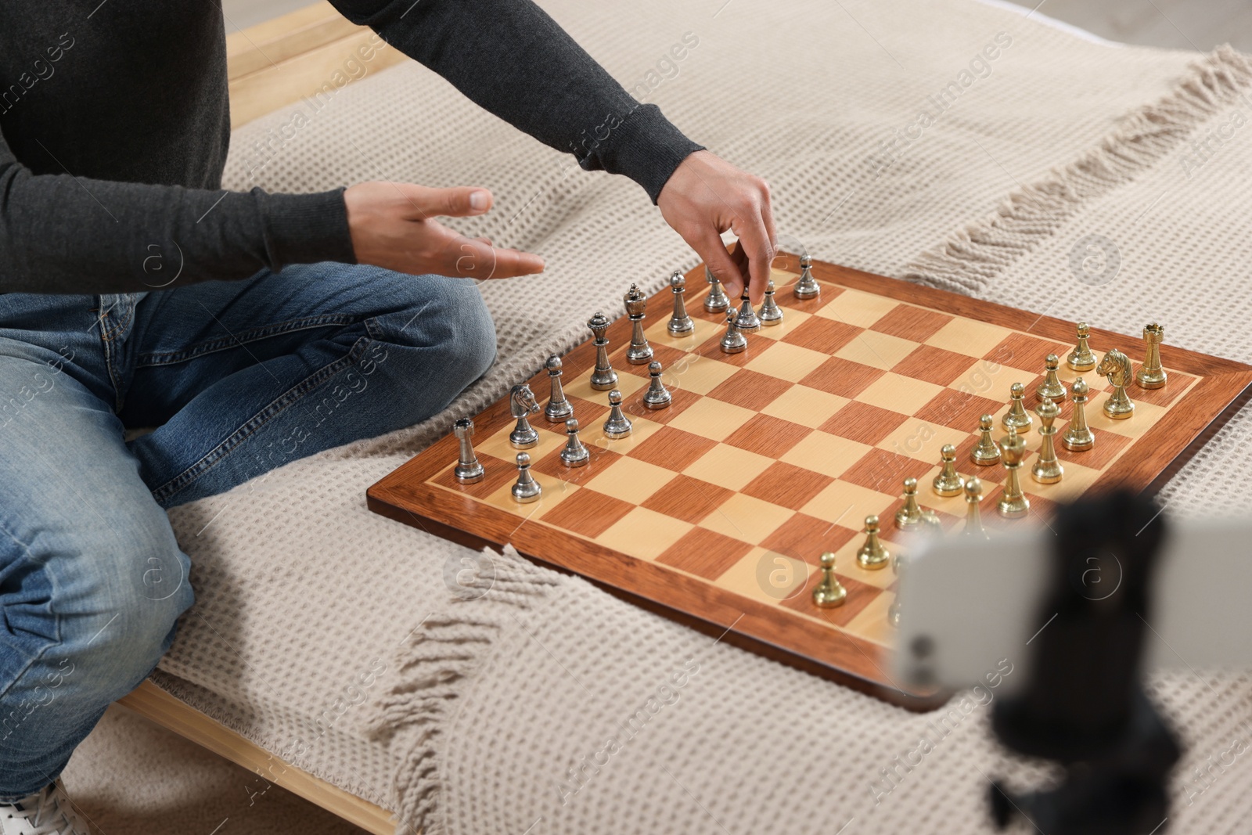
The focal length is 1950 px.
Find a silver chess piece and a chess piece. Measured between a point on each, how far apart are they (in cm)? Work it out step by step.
Silver chess piece: pixel (602, 365), depth: about 155.6 cm
Chess piece: pixel (1012, 482), depth: about 134.2 cm
Difference in the image plane: about 29.7 cm
Depth difference = 155.6 - 134.2 = 21.4 cm
Total distance = sqrt(difference in the image plane^2 + depth difference^2) = sqrt(29.7^2 + 21.4^2) = 36.6 cm
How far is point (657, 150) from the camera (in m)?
1.52
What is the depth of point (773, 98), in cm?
203.5
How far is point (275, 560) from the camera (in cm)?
141.1
